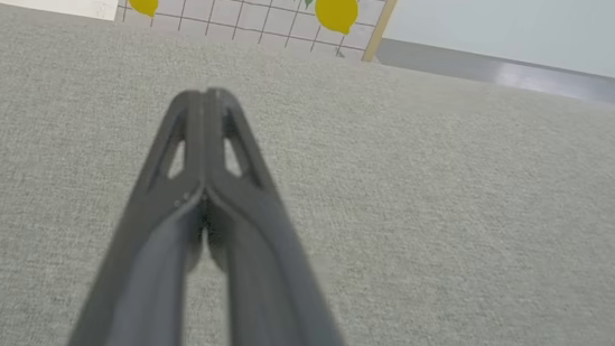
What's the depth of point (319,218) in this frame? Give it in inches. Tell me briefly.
Estimated at 11.1 inches.
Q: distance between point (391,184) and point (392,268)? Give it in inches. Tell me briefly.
About 2.4 inches.
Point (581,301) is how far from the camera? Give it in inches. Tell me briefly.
Depth: 12.0 inches.
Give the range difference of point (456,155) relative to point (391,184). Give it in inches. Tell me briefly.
Looks like 2.0 inches.
